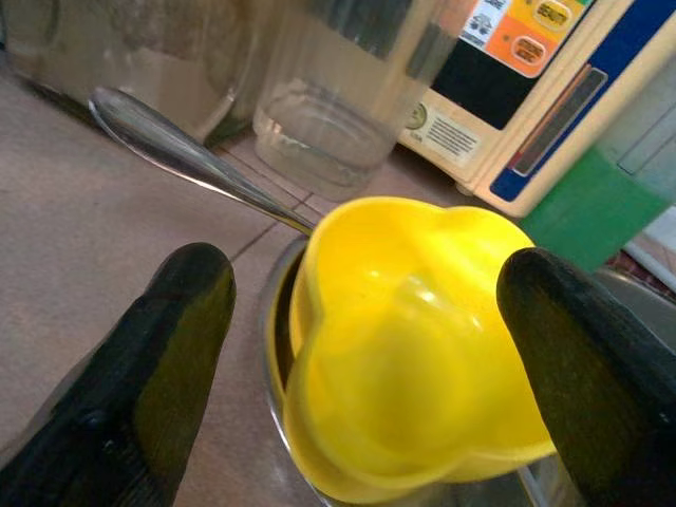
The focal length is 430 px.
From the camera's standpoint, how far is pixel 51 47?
0.654 feet

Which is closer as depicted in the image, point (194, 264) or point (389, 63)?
point (194, 264)

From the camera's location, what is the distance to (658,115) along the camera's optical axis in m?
0.219

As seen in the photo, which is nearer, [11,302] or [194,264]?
[194,264]

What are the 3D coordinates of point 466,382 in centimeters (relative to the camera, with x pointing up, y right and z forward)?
(-5.4, 5.2, 17.3)

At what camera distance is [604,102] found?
228 mm

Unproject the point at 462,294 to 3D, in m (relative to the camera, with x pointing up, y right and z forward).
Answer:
(-0.019, 0.055, 0.191)

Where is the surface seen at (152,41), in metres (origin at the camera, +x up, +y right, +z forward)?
(0.089, -0.079, 0.178)

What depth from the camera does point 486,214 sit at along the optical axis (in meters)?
0.187

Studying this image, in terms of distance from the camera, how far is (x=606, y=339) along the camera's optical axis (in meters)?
0.068

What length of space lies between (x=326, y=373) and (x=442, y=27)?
0.195m

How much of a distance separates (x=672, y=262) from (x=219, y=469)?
17.60 inches

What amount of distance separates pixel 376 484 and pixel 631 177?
225mm

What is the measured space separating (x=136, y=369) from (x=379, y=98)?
0.703 feet

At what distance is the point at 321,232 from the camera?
15.1 cm

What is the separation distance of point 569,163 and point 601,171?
0.018 m

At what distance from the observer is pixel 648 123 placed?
0.223m

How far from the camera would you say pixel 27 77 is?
222 mm

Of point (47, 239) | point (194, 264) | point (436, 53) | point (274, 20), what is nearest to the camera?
point (194, 264)

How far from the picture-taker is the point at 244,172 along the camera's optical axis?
9.61 inches

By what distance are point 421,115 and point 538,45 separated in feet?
0.247

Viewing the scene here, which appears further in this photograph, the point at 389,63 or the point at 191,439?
the point at 389,63

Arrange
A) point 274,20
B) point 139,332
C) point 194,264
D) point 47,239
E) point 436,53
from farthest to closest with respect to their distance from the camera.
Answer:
point 436,53 → point 274,20 → point 47,239 → point 194,264 → point 139,332
